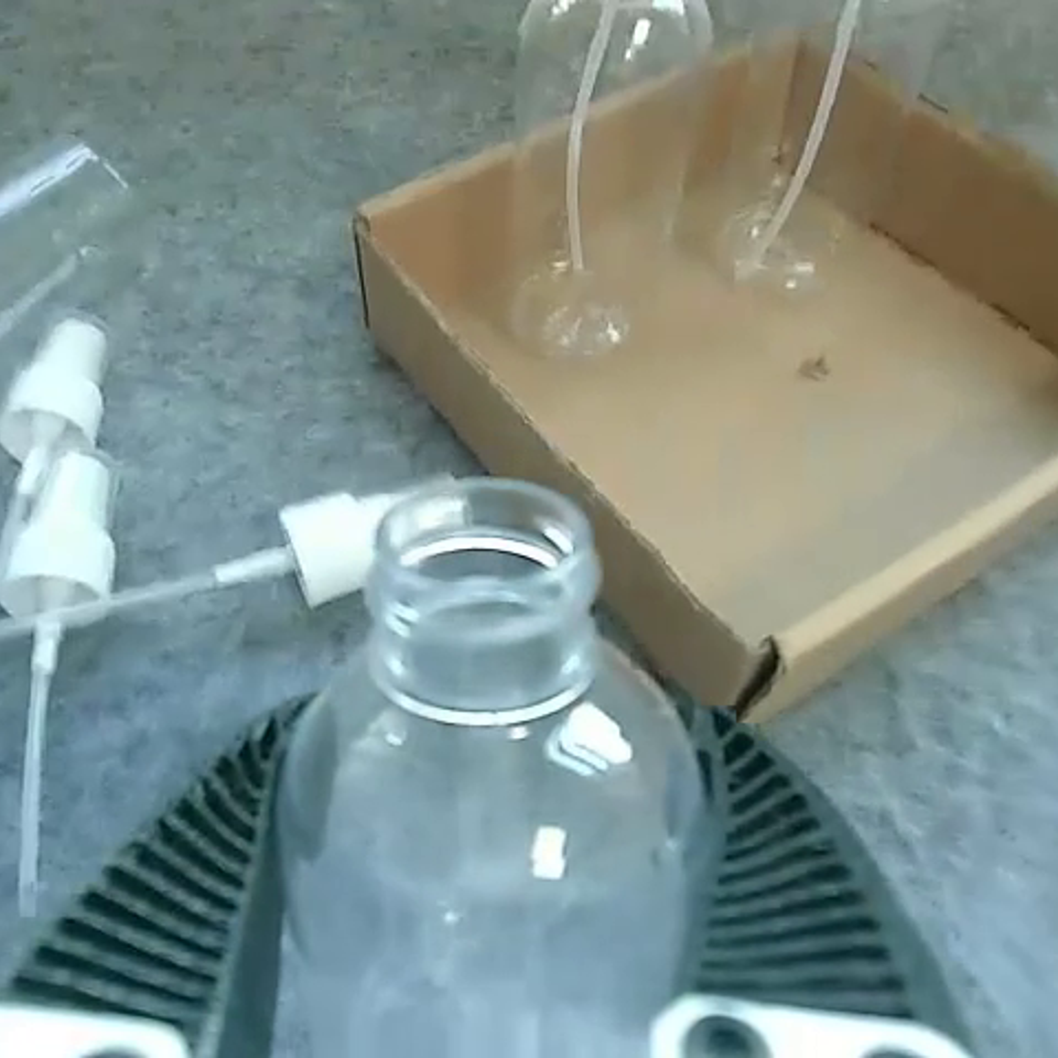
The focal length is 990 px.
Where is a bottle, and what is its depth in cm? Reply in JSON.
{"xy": [490, 810], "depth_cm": 9.9}
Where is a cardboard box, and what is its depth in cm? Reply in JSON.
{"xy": [794, 472], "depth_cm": 25.0}
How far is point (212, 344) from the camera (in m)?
0.284
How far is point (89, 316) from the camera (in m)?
0.292
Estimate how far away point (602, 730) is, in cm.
10.3
